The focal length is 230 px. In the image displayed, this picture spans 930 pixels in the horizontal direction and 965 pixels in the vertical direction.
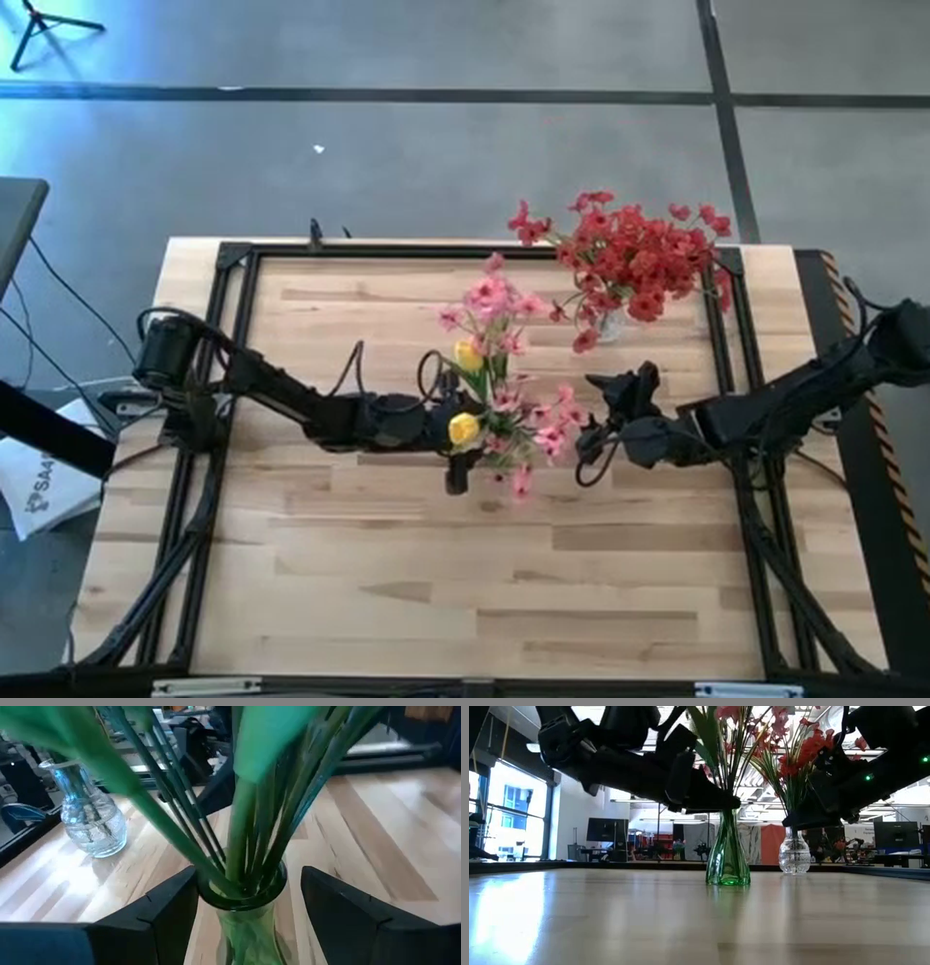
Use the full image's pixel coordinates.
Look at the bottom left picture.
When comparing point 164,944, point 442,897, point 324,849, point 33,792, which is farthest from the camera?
point 33,792

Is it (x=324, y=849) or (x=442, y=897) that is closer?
(x=442, y=897)

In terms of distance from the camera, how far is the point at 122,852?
335mm

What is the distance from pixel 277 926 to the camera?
211mm

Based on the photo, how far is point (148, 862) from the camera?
30.9 cm

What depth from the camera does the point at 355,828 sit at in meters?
0.315

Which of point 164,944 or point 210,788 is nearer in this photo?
point 164,944

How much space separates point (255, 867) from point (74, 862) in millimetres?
333

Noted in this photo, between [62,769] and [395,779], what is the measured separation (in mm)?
516

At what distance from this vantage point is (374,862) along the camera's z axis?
260mm

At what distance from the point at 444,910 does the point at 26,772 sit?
363.0 cm

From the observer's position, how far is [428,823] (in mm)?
304

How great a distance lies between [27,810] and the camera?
0.408 m

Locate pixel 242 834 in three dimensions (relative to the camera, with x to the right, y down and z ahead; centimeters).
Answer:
(0.4, -0.1, 8.1)

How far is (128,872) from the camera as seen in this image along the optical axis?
296mm

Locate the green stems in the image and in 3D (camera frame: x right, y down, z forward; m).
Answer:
[249, 828], at (0.006, -0.003, 0.081)

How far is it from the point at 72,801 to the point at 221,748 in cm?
19.7

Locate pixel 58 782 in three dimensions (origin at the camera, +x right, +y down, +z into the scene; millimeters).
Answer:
(-205, -66, 273)
